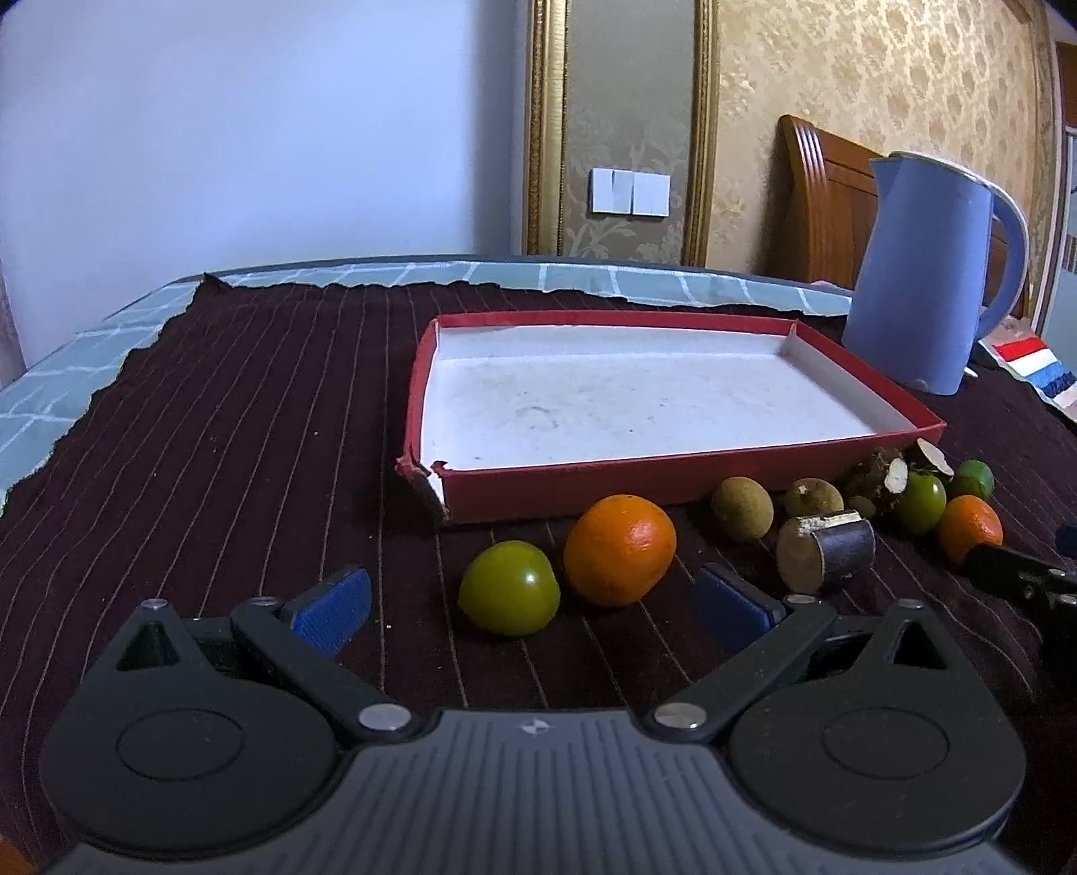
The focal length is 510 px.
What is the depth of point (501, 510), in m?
0.206
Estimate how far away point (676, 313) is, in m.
0.376
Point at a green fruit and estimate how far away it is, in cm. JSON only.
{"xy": [509, 587], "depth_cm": 15.8}
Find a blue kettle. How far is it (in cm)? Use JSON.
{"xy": [933, 270], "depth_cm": 33.5}
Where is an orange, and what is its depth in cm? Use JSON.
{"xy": [620, 549], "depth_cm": 16.5}
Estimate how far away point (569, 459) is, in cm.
25.8
